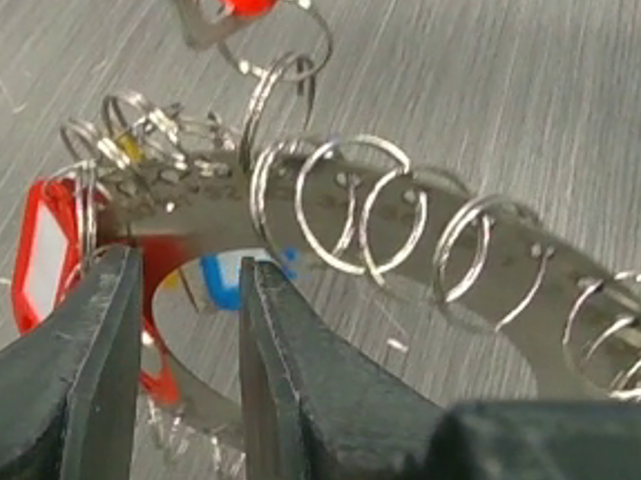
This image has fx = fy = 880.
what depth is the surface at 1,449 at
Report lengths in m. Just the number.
0.065
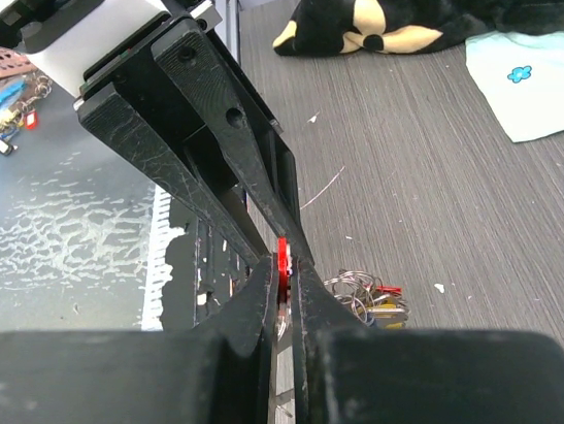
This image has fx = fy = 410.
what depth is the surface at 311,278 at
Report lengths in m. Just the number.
0.116
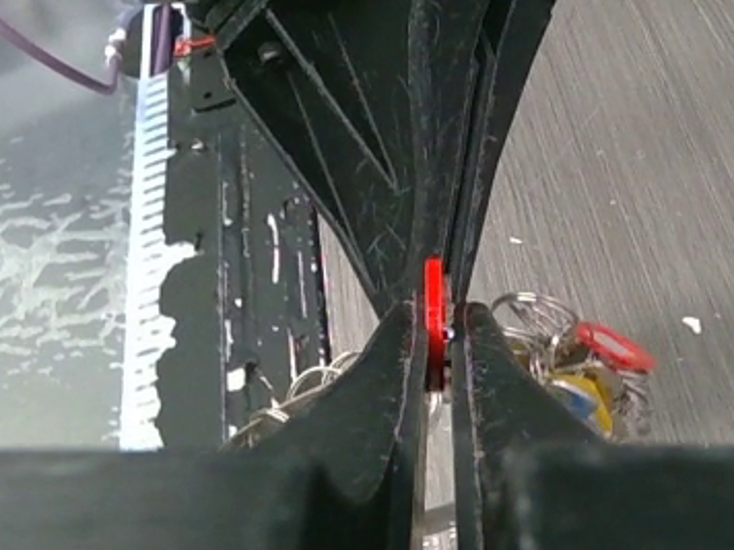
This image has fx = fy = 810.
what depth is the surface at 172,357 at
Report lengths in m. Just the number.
0.495
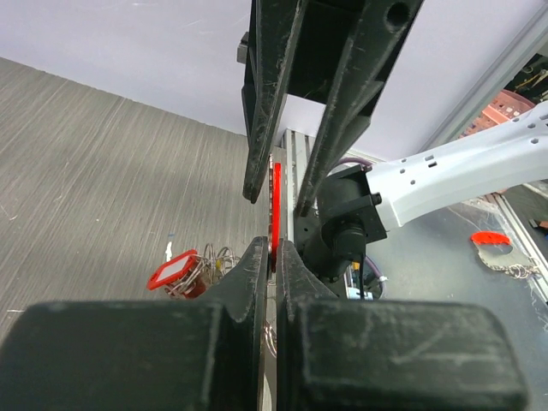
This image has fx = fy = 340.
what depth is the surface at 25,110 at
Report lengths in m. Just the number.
0.464
